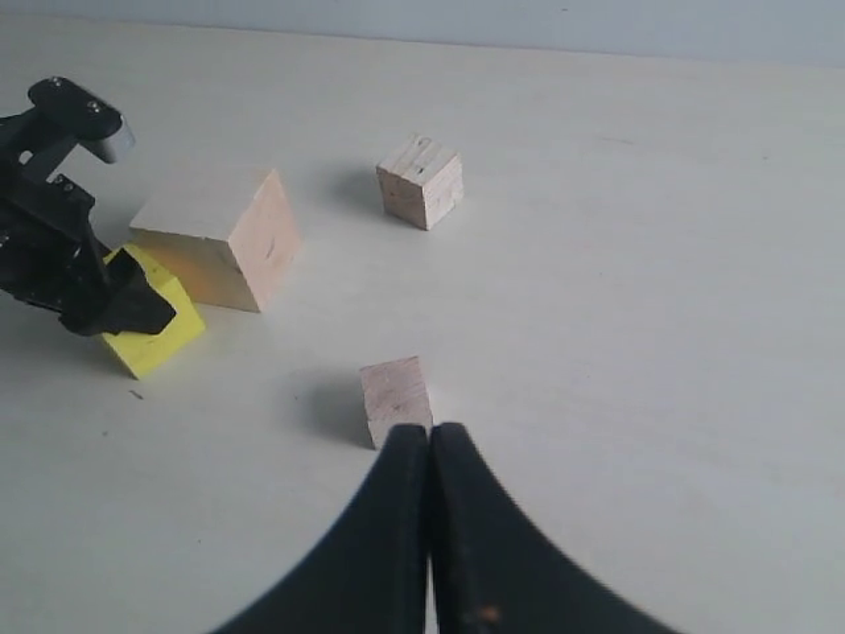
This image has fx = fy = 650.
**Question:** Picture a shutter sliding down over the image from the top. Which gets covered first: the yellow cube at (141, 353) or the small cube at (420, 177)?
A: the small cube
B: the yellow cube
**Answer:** A

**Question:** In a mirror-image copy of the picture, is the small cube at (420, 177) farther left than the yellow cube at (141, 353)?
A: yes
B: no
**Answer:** A

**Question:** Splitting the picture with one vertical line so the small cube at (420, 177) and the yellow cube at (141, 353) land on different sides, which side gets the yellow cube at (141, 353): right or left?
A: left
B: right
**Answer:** A

